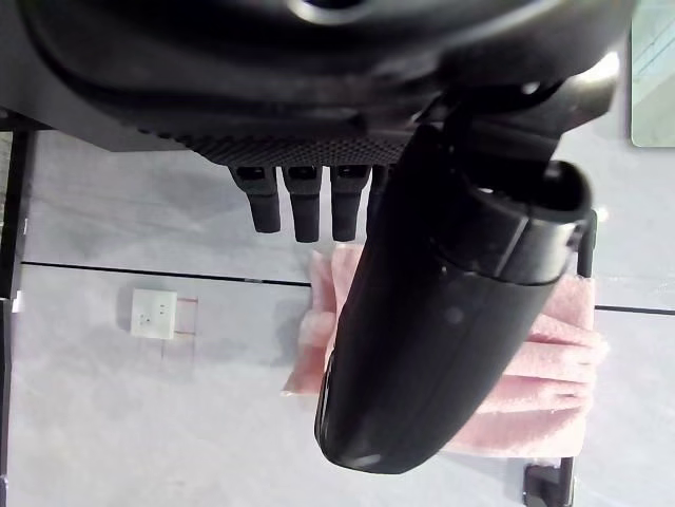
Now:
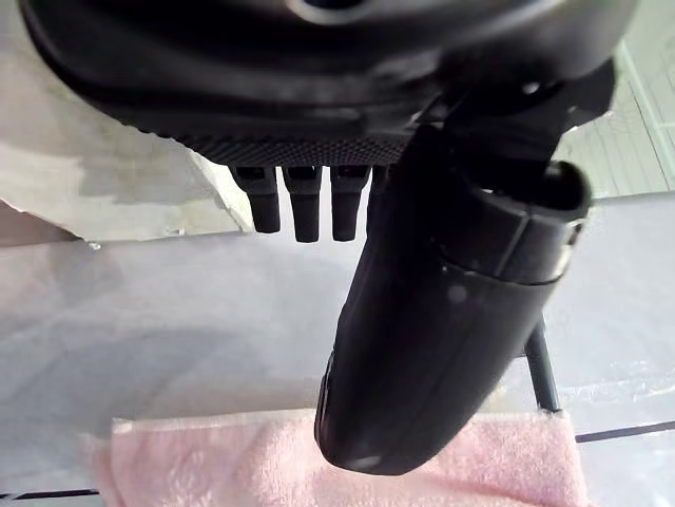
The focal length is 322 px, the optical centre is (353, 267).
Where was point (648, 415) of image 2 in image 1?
[662, 303]
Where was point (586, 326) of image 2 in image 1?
[635, 240]
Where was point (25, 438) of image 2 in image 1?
[276, 255]
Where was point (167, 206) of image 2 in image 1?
hidden
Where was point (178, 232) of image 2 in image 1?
hidden
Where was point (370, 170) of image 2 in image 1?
on the gripper
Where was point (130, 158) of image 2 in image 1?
hidden
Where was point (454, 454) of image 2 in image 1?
hidden
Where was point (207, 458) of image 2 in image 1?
hidden
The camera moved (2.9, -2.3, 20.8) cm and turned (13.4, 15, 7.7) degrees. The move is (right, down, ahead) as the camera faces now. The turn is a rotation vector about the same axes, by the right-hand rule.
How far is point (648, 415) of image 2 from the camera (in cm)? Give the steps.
In image 1: (662, 303)
Lens distortion: small
Corrected for the turn = (662, 303) rotated by (-13.4, -15, -7.7) degrees = (544, 337)
Disparity in x = 544 - 648 = -104 px
Pixels from centre = 544 - 353 = 191 px
Depth = (focal length · move right - pixels from centre · move ahead) / disparity = (322 · 2.9 - 191 · 20.8) / (-104) = (933.8 - 3972.8) / (-104) = -3039 / (-104) = 29.2 cm
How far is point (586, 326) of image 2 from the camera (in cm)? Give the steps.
In image 1: (635, 240)
Lens distortion: small
Corrected for the turn = (635, 240) rotated by (-13.4, -15, -7.7) degrees = (511, 288)
Disparity in x = 511 - 586 = -75 px
Pixels from centre = 511 - 353 = 158 px
Depth = (focal length · move right - pixels from centre · move ahead) / disparity = (322 · 2.9 - 158 · 20.8) / (-75) = (933.8 - 3286.4) / (-75) = -2352.6 / (-75) = 31.4 cm
